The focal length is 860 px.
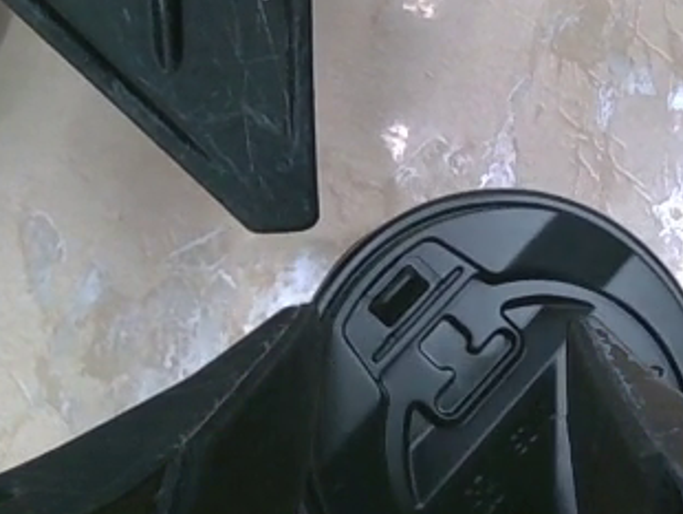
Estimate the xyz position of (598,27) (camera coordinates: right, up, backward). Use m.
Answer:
(0.092, 0.083, -0.295)

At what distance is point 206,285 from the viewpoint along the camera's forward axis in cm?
29.8

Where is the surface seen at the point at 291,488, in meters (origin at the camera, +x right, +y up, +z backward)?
(-0.007, -0.034, -0.131)

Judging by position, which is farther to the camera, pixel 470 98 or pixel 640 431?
pixel 470 98

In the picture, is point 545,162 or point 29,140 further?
point 29,140

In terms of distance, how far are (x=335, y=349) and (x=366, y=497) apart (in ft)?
0.091

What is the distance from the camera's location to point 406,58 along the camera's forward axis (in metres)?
0.302

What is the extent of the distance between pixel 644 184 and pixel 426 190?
7.6 centimetres

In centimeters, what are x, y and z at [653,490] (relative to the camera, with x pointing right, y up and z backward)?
(2.8, -2.1, -7.7)

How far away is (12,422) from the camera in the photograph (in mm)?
299

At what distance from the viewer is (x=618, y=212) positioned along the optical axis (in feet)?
0.934

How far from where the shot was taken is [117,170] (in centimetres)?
30.8

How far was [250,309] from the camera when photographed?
295 millimetres

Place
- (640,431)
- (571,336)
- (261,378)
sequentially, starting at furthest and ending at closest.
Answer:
(571,336) > (261,378) > (640,431)

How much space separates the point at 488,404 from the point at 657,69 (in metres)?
0.179

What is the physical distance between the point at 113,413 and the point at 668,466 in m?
0.240

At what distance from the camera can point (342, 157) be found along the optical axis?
299 millimetres

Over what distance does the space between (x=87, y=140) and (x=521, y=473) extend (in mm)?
208

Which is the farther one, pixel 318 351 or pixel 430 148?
pixel 430 148

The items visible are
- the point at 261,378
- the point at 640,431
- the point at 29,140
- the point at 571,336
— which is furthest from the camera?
the point at 29,140

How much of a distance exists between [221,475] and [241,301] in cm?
20.2

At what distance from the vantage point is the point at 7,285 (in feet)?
1.005

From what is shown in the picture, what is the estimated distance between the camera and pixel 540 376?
6.42 inches
